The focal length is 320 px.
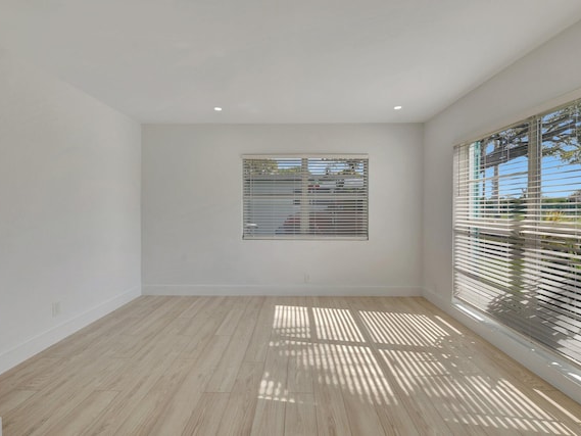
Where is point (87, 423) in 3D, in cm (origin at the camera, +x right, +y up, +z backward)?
(-122, -123, -191)

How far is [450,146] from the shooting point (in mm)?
3882

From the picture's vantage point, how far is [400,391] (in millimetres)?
2222

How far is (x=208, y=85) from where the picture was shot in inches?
129

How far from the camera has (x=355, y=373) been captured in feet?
8.14

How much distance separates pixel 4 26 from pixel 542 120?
13.3ft

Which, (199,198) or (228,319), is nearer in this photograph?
(228,319)

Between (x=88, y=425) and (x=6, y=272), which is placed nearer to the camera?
(x=88, y=425)

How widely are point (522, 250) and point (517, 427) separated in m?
1.43

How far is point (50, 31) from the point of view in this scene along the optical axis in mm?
2312

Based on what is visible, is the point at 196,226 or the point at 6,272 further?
the point at 196,226

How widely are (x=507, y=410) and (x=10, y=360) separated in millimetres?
3711

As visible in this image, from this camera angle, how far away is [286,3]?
6.49 feet

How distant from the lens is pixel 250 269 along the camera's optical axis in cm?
478

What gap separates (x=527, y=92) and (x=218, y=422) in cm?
338

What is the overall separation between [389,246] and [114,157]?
13.2 ft

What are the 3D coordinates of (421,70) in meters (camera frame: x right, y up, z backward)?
(1.21, 1.36, -2.89)

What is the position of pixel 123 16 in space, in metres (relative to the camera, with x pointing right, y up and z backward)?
(-1.12, 1.34, -2.12)

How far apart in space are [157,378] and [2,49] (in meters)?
2.85

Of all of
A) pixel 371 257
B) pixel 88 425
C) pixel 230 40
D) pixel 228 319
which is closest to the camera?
pixel 88 425

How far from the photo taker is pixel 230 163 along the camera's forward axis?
4.76 meters

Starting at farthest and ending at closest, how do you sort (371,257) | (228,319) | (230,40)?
(371,257) > (228,319) > (230,40)

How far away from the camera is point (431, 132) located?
4411 millimetres
